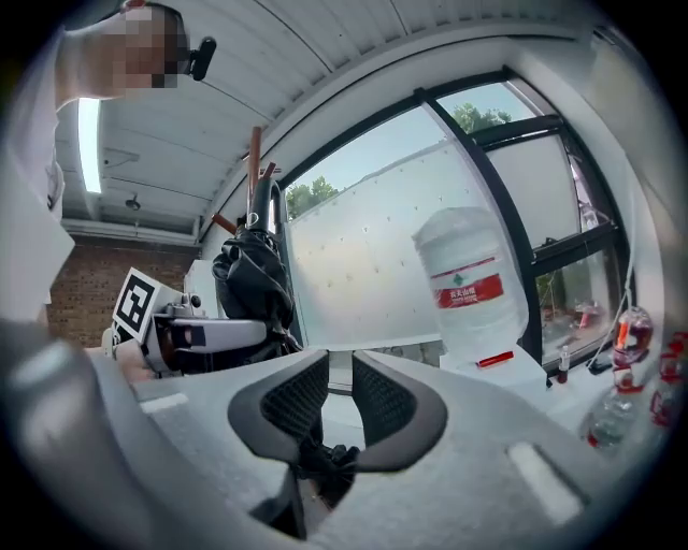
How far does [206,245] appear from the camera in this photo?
2.175 meters

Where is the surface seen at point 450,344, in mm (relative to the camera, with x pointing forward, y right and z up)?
(409, 334, -210)

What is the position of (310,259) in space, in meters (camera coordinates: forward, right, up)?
(1.416, -0.263, 0.134)

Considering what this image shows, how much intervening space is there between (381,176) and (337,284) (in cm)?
88.8

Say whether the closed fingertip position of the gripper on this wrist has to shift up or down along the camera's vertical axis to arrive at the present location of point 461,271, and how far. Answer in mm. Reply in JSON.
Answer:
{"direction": "up", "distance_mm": 61}

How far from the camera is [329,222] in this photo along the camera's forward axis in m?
1.315

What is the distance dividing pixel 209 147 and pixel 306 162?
1088mm

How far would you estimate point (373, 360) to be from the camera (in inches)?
3.37

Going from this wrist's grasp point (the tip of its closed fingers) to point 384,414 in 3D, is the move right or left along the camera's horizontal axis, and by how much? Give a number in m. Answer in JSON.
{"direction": "right", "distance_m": 0.030}

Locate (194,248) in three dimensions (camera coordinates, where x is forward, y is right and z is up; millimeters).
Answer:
(2297, -2595, 461)

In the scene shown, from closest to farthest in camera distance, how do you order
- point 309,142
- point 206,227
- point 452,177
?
1. point 452,177
2. point 309,142
3. point 206,227

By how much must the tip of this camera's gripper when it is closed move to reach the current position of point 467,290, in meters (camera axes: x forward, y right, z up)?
(0.245, 0.332, 0.012)

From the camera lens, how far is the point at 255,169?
1.131 feet

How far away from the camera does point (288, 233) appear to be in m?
1.572

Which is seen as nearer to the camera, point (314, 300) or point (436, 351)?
point (436, 351)

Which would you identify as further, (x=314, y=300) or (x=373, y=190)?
(x=314, y=300)

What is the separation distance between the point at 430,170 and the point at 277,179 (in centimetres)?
157.5

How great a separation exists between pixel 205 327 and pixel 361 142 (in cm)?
162.4

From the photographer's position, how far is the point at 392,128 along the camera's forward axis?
1.020m

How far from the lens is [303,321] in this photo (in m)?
1.452

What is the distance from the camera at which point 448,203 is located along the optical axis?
84.1 centimetres

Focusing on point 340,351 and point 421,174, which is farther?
point 340,351

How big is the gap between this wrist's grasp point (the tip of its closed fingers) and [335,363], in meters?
1.401

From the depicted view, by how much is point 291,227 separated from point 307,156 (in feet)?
2.503

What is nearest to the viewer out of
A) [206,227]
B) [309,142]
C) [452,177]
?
[452,177]

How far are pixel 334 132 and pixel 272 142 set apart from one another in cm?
60.0

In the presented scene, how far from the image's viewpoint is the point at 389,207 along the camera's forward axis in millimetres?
1045
